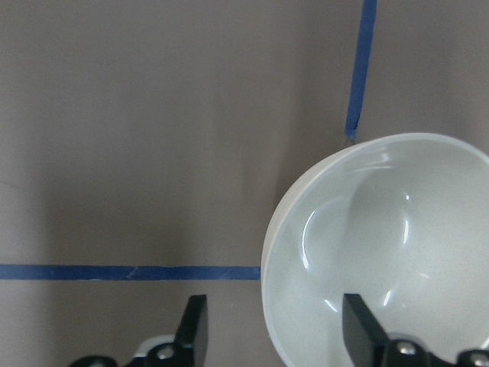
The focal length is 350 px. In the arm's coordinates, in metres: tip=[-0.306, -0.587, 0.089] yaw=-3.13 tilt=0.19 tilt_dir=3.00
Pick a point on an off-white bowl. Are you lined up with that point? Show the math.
Off-white bowl: at (384, 222)
Going straight down, the gripper lands at: (261, 287)
Offset right in the image ≈ 0.103 m
Offset up in the image ≈ 0.015 m
Image right, in the arm's axes = (cos(yaw), sin(yaw)) = (cos(-3.13), sin(-3.13)) = (-1.000, -0.012)
Image up, in the arm's axes = (-sin(yaw), cos(yaw)) = (0.012, -1.000)
Move = offset right * image right + offset up * image up = 0.103 * (-1.000, -0.012) + 0.015 * (0.012, -1.000) = (-0.103, -0.016) m
Target = tip + move = (-0.306, -0.587) + (-0.103, -0.016) = (-0.409, -0.603) m
Length of the move = sqrt((-0.103)^2 + (-0.016)^2) = 0.104 m
Lined up (within 0.02 m)? 0.104 >= 0.02, so no
